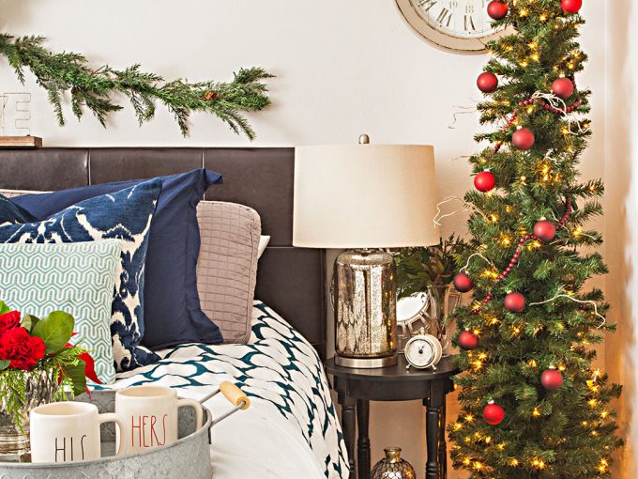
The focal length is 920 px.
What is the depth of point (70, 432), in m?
1.257
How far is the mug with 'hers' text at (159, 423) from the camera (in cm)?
134.1
